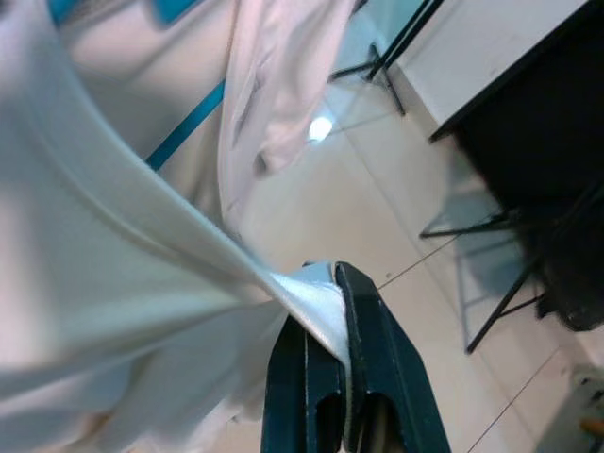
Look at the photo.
[request] How far off is the surface at (277, 379) from whoever took this picture?
[reply] 0.069 metres.
[request] Need to know if the surface at (366, 414) is further from the camera than the surface at (373, 290). Answer yes or no.
[reply] No.
[request] Check whether the distance from the camera to the surface at (306, 358) exceeds 0.033 metres. Answer yes or no.
[reply] Yes.
[request] What's the depth of the surface at (329, 301) in this frame?
[reply] 0.078 metres.
